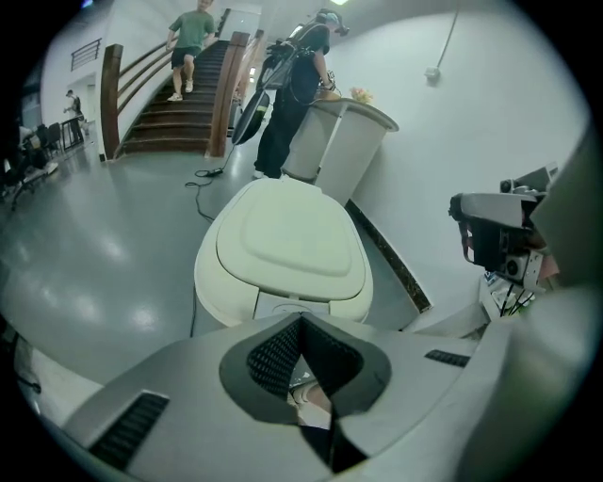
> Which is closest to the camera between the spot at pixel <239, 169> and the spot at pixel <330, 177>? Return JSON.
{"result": "spot at pixel <330, 177>"}
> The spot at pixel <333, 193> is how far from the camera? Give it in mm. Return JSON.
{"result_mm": 997}
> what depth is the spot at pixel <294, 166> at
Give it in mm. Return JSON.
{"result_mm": 1436}
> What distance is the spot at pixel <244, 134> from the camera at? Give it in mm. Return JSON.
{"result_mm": 784}
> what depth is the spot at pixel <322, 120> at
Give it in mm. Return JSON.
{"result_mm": 1072}
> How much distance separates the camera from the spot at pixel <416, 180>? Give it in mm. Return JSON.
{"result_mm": 755}
